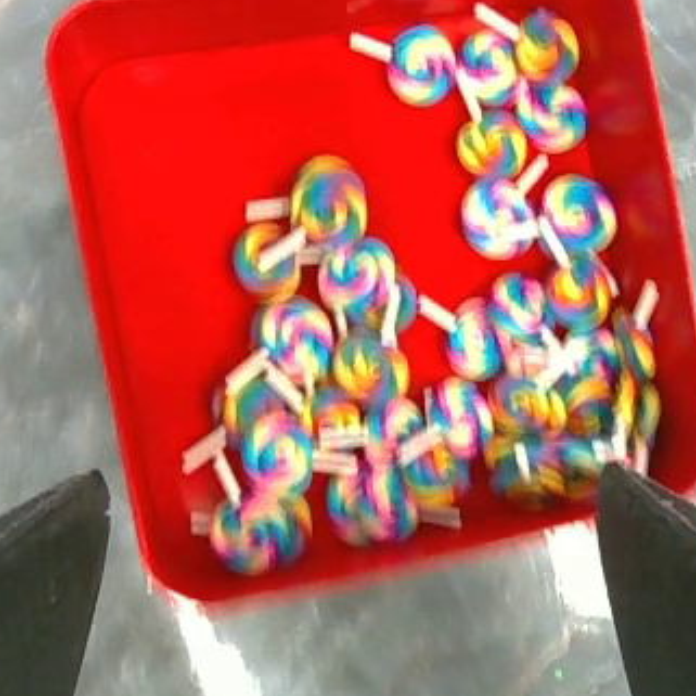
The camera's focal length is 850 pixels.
Query: In the approach direction, what's the distance between the fingertips and the rainbow swirl lollipop seen at x=488, y=142, in m?
Result: 0.186 m ahead.
Query: By how much, and which way, is the red tray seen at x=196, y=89 off to the side of the gripper, in m?
Result: For the red tray: 0.057 m left.
Query: How far do the fingertips need to slide left or right to match up with the rainbow swirl lollipop seen at x=488, y=142, in m?
Result: Something like 0.049 m right.
Query: How far should the end effector advance along its axis to be level with the red tray, in m?
Result: 0.195 m forward.
